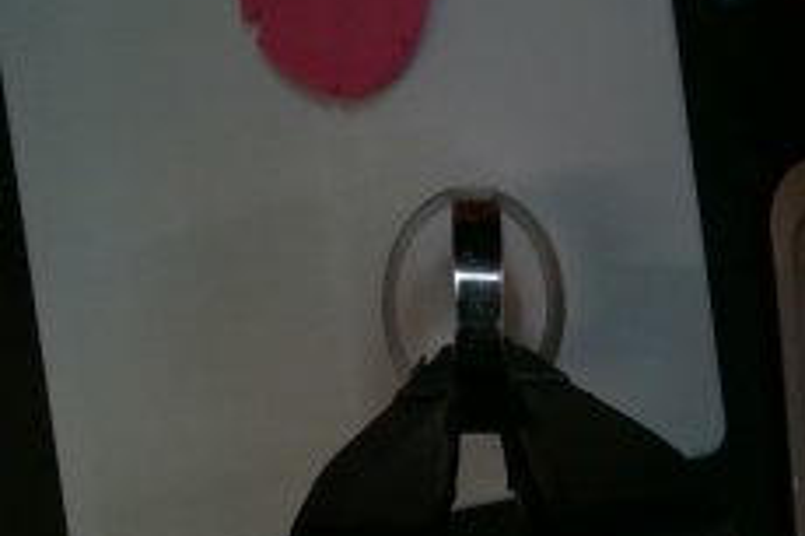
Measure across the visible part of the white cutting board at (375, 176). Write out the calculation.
Physical span ≈ 28.5 cm
Endpoints: (25, 227), (684, 132)
Apparent span = √((684 − 25)² + (227 − 132)²) = 666 px
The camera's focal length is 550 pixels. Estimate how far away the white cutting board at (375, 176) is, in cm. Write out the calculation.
Depth = focal length × physical span ÷ apparent span = 550 × 28.5 ÷ 666 = 23.5 cm
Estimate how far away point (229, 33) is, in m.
0.23
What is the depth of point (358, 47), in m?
0.22
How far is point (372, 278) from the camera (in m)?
0.23
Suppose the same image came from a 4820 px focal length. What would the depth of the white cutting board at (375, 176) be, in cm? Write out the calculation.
Depth = focal length × physical span ÷ apparent span = 4820 × 28.5 ÷ 666 = 206.3 cm
